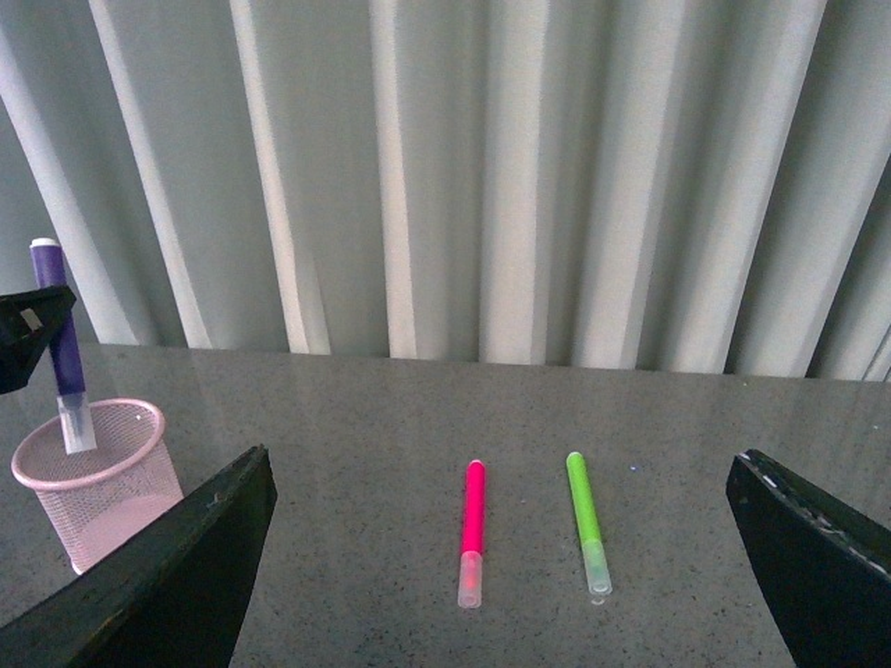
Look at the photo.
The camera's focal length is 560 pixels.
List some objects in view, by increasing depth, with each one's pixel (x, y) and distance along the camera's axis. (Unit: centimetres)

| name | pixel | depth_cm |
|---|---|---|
| pink basket | [95, 501] | 33.6 |
| green marker | [597, 576] | 38.7 |
| pink marker | [471, 574] | 39.1 |
| white curtain | [687, 185] | 57.2 |

